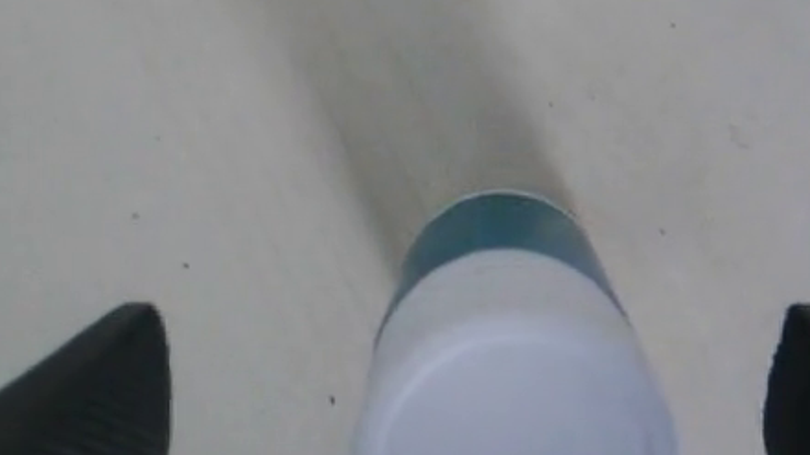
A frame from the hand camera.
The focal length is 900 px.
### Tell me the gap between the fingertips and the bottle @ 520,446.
2.4 centimetres

